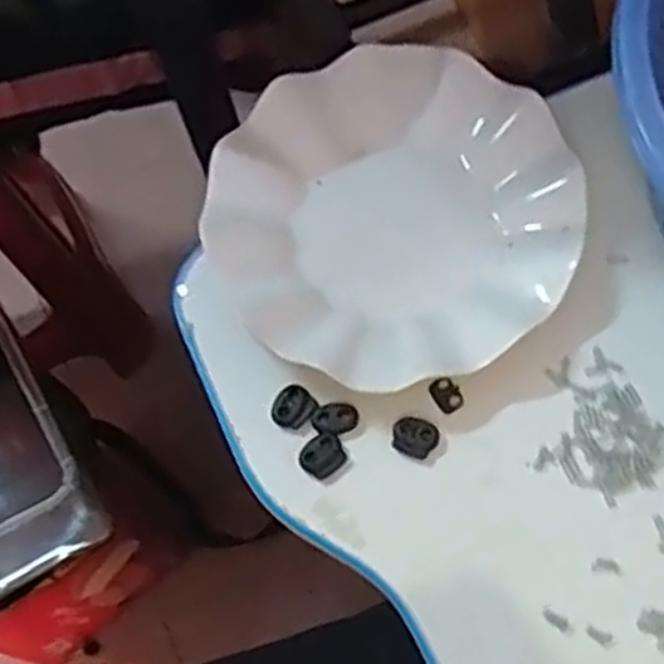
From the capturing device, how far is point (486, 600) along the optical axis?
394 mm

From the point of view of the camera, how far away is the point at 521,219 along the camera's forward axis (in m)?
0.478

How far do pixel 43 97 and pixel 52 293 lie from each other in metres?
0.357

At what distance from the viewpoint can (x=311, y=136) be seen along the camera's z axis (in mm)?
512

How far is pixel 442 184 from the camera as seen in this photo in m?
0.496

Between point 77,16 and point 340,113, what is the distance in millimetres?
327

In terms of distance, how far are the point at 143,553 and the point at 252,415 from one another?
693mm

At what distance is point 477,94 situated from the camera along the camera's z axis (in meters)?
0.503

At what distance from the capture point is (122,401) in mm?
1212

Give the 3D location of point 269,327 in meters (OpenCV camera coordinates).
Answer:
(-0.028, 0.000, 0.455)

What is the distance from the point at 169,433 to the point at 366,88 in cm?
81.0

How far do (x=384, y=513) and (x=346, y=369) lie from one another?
0.069 m

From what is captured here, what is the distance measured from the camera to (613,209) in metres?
0.480

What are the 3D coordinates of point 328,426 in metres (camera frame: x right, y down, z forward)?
(-0.001, 0.046, 0.438)

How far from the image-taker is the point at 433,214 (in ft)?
1.614

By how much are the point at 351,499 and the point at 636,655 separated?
0.148 metres

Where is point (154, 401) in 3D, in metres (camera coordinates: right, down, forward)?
(-0.226, 0.097, 1.224)

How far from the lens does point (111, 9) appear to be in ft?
2.492
